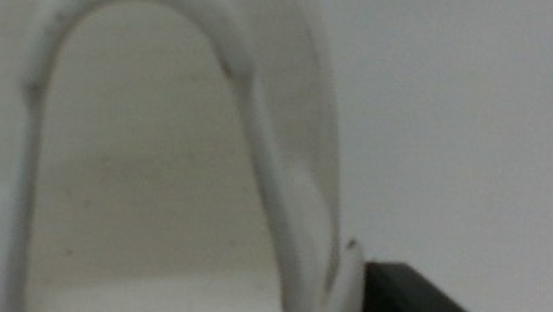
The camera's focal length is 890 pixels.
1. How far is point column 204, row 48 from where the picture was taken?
Approximately 14.7 centimetres.
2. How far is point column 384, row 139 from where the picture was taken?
Approximately 17.3 centimetres.
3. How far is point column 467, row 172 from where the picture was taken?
Approximately 17.9 centimetres.
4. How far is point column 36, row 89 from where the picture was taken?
Approximately 14.6 centimetres.
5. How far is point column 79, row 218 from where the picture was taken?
Approximately 13.7 centimetres.
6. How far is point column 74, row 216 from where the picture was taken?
Approximately 13.7 centimetres.
